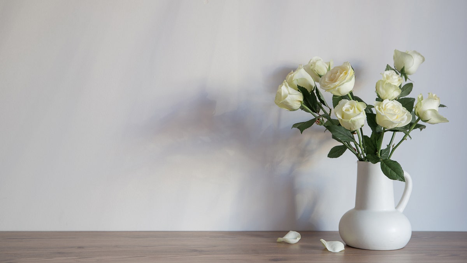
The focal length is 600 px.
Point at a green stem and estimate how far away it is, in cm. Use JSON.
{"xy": [404, 136], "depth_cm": 131.1}
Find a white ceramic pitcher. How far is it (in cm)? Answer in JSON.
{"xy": [376, 212], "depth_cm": 127.9}
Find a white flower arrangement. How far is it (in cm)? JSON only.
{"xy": [360, 111], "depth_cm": 122.4}
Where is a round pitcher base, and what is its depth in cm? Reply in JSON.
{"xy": [375, 230], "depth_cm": 126.1}
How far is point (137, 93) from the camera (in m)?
1.40
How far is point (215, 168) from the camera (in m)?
1.43
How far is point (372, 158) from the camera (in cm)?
125.9
